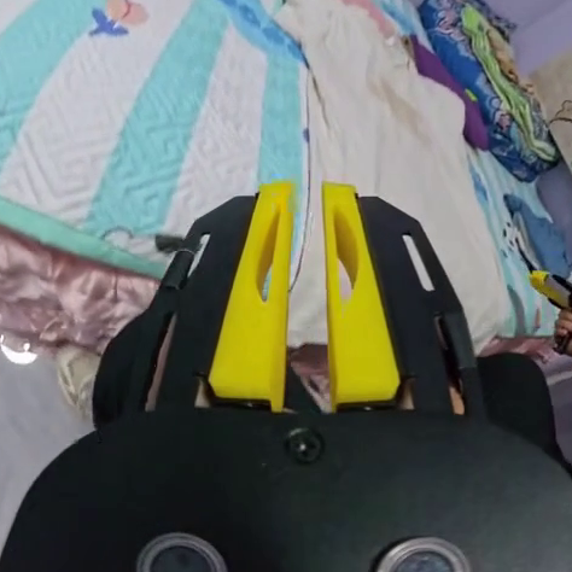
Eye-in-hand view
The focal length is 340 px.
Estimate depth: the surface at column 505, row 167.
approx. 1546 mm
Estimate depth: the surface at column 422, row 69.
approx. 1108 mm
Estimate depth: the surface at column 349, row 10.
approx. 792 mm
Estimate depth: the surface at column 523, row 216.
approx. 1245 mm
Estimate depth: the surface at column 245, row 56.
approx. 500 mm
